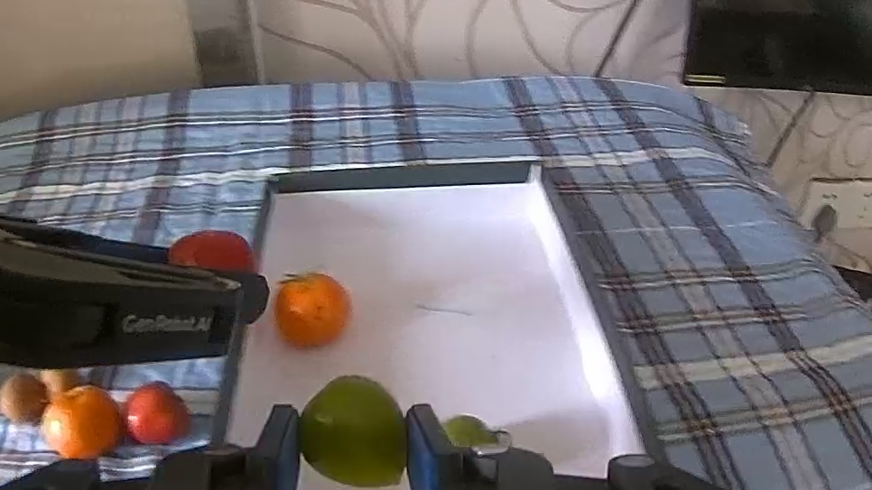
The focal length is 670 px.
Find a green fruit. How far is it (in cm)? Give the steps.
Location: (354, 429)
Opposite edges: (352, 375), (352, 485)
Apparent size = 485 - 375 = 110 px
Physical size ≈ 2.4 cm
Depth = focal length * physical size / apparent size = 670 * 2.4 / 110 = 14.6 cm
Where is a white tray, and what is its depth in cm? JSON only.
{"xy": [474, 315], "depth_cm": 35.3}
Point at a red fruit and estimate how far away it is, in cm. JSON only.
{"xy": [158, 417], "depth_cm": 29.2}
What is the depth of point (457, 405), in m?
0.304
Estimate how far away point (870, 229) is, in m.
0.810
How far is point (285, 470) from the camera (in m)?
0.103
